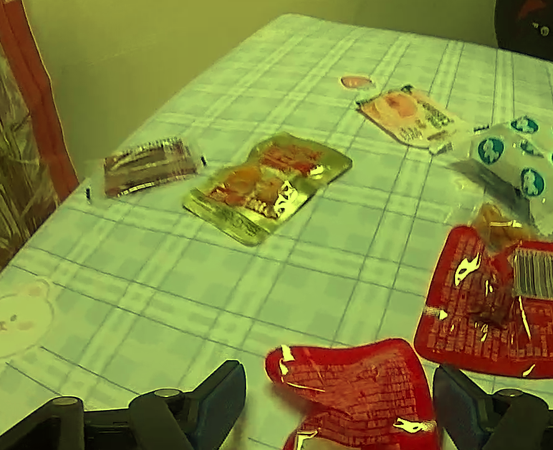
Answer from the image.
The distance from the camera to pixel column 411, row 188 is 0.237 m.
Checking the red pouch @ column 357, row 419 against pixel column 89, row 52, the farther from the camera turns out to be pixel column 89, row 52.
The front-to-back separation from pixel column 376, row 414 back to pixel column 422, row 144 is 0.131 m.
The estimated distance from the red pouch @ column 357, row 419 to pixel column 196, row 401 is 0.058 m.
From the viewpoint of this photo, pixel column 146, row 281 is 0.205 m away.
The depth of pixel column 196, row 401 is 0.104 m.
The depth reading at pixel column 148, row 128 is 0.310 m.
